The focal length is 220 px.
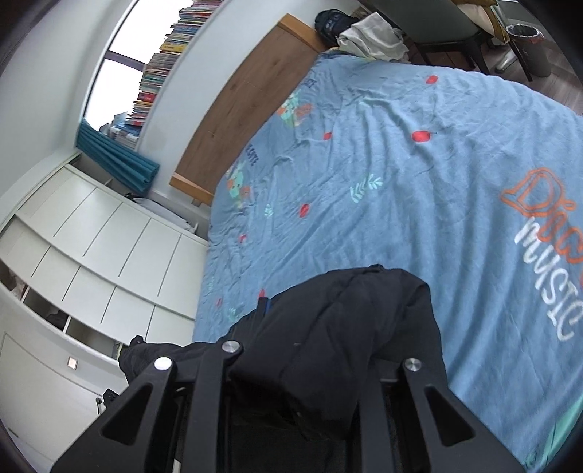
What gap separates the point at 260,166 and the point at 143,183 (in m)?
1.088

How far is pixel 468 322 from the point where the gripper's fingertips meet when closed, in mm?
212

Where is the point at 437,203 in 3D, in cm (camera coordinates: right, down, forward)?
(22.2, -6.2, 27.8)

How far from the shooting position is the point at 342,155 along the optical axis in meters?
0.564

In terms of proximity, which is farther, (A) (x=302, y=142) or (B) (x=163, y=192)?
(B) (x=163, y=192)

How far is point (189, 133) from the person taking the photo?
4.574 ft

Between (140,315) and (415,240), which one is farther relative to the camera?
(140,315)

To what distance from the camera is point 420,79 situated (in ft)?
1.362

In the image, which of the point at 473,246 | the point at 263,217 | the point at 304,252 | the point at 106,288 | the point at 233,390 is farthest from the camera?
the point at 106,288

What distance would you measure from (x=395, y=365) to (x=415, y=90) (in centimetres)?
63.8

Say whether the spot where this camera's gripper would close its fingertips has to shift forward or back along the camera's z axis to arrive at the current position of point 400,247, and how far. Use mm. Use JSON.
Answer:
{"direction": "forward", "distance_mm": 180}

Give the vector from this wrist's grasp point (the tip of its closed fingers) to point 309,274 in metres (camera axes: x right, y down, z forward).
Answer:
(0.044, 0.024, 0.340)

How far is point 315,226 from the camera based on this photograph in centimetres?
53.0

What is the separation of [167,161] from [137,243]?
2.296 ft

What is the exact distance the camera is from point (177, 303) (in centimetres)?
132.7

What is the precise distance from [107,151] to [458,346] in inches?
88.28

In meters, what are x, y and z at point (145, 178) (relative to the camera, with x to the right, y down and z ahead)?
(-1.146, -0.537, 1.470)

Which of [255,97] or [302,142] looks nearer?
[302,142]

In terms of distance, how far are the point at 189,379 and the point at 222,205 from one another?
4.647 ft

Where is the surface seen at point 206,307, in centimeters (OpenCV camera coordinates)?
(-38.8, 29.4, 98.0)

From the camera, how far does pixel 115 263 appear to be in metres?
1.140

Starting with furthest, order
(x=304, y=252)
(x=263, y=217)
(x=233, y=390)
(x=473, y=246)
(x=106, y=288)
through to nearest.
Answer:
(x=106, y=288), (x=263, y=217), (x=304, y=252), (x=473, y=246), (x=233, y=390)

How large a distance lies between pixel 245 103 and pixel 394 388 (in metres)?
1.581

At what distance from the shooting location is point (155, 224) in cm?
156.9

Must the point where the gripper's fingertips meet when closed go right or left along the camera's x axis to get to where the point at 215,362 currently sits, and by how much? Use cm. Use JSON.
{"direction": "left", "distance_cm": 2.8}

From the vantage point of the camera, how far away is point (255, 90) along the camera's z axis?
1189 mm

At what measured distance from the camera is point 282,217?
27.83 inches
